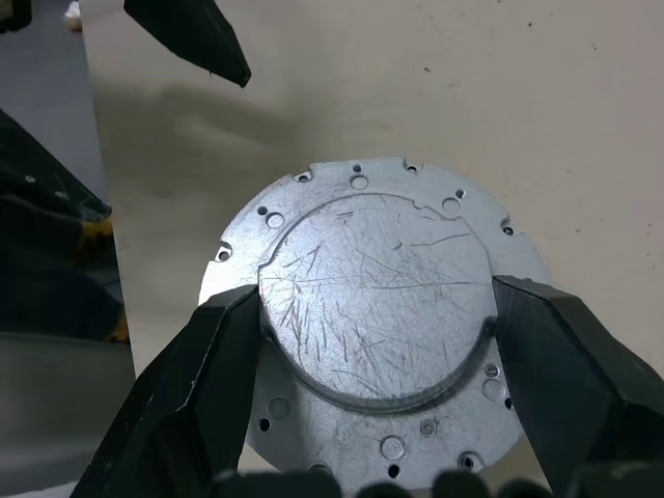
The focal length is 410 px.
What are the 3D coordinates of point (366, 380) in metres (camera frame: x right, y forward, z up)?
(0.009, 0.089, -0.028)

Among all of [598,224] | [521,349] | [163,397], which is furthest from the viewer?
[598,224]

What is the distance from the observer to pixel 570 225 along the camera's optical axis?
156 millimetres

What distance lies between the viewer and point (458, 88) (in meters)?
0.186

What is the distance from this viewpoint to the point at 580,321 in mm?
71

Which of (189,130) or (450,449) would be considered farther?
(189,130)

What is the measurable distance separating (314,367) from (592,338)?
0.054 meters

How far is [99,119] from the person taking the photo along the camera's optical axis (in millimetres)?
196

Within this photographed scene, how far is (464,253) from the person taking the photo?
0.100 meters

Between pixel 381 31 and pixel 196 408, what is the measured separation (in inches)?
7.92

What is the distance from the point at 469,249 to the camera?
0.101 meters

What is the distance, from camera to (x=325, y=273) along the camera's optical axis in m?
0.100

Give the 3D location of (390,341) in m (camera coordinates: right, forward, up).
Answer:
(0.015, 0.092, -0.021)

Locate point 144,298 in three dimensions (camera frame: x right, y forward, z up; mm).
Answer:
(-71, 161, -19)

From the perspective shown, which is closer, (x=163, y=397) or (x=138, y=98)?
(x=163, y=397)

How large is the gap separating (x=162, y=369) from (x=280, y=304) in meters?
0.036

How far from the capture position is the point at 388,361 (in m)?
0.090

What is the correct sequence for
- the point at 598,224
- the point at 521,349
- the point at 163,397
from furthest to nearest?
the point at 598,224 → the point at 521,349 → the point at 163,397

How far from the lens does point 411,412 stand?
0.088 m

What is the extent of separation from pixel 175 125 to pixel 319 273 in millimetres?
131

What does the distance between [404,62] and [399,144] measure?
4.8 centimetres

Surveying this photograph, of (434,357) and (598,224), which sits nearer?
(434,357)
